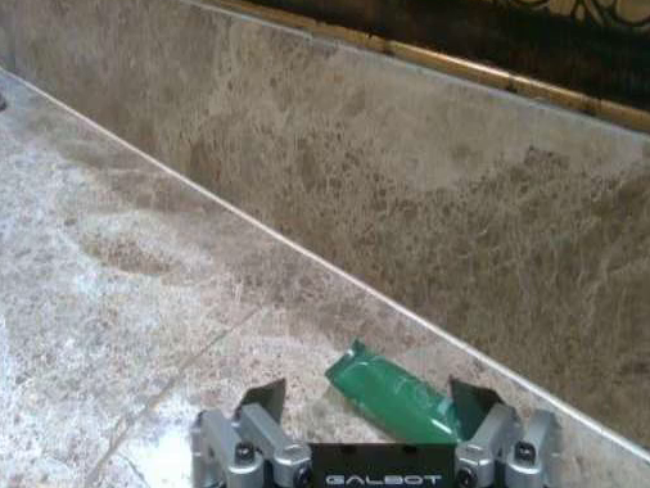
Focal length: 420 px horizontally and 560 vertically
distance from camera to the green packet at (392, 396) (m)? Looks like 0.220 meters.
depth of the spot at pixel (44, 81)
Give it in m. 0.537 meters, roughly.
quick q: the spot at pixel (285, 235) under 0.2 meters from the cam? no
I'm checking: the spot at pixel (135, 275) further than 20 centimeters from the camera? yes
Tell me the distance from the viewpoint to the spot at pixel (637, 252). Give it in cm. Depth: 18.6 centimeters.
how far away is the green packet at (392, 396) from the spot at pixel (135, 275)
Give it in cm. It's about 20.5 centimeters.
